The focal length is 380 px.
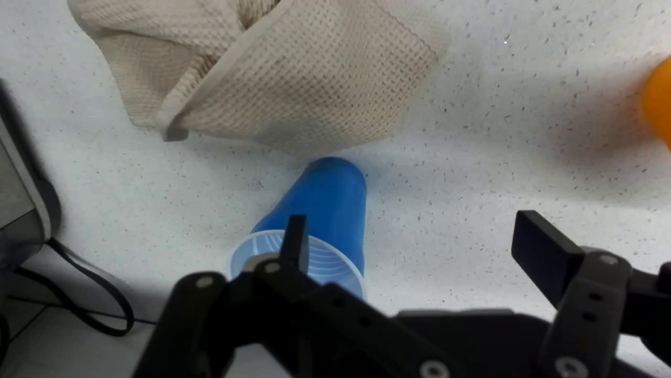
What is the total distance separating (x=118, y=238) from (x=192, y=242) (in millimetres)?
91

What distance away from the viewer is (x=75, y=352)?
0.463 m

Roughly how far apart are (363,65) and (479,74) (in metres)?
0.089

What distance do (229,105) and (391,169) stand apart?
0.161 meters

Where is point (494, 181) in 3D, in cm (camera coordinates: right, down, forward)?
(12.5, -0.6, 30.8)

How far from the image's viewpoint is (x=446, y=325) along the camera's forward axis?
9.2cm

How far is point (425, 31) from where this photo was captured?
249mm

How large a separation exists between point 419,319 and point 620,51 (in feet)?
0.808

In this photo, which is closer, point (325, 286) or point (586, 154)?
point (325, 286)

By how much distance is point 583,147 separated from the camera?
10.98 inches

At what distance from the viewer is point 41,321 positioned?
0.487 m

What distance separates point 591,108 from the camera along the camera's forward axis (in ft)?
0.866

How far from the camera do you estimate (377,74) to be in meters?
0.242

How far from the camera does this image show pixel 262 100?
20.3cm

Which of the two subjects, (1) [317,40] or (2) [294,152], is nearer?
(1) [317,40]

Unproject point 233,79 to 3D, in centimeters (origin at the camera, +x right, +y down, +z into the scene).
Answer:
(-5.2, -5.5, 19.1)

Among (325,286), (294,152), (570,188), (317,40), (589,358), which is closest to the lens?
(589,358)

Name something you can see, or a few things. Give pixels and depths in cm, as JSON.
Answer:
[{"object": "beige cloth", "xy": [293, 79], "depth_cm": 20.5}, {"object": "blue cup", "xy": [335, 199], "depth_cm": 25.9}]
